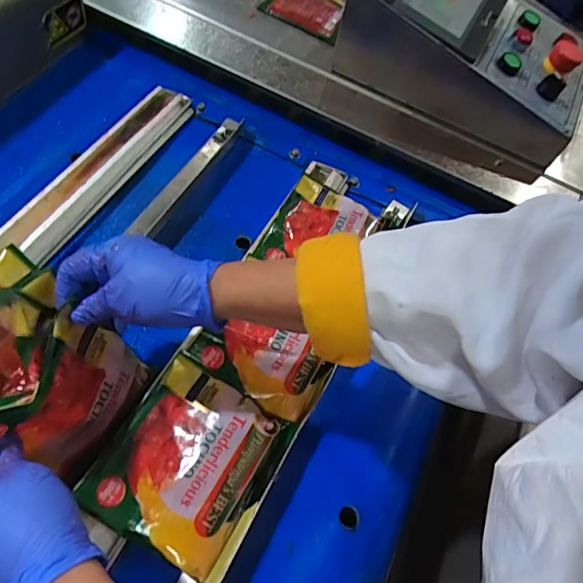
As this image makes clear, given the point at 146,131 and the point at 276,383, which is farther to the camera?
the point at 146,131

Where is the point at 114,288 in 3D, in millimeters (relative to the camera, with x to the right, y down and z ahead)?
(-125, -2, 352)

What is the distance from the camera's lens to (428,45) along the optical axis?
59.2 cm

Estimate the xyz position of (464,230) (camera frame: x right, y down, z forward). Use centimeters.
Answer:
(11.2, -4.0, 32.0)

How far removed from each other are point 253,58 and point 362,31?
5.78 inches

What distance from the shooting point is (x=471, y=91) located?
0.617 meters

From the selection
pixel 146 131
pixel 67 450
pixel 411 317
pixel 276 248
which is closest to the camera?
pixel 411 317

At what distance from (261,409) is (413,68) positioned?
469mm

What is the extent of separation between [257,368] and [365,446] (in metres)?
0.126

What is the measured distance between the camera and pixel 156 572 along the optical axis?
1.250 ft

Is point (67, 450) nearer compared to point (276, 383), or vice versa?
point (67, 450)

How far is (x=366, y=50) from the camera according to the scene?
0.646 metres

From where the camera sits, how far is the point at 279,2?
28.18 inches

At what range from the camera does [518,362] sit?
0.301 m

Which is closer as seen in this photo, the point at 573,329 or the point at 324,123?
the point at 573,329

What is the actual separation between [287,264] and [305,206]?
0.228m

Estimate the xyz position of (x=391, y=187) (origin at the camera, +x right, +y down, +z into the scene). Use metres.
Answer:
(0.128, -0.133, 0.635)

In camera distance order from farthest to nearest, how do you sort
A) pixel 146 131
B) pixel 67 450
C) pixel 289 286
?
pixel 146 131 > pixel 67 450 > pixel 289 286

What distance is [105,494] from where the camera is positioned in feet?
1.285

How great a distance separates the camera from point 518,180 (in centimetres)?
61.8

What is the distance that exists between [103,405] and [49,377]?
0.063 meters

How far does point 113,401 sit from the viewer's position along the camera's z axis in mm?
413

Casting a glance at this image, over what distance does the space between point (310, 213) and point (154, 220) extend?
0.577 ft
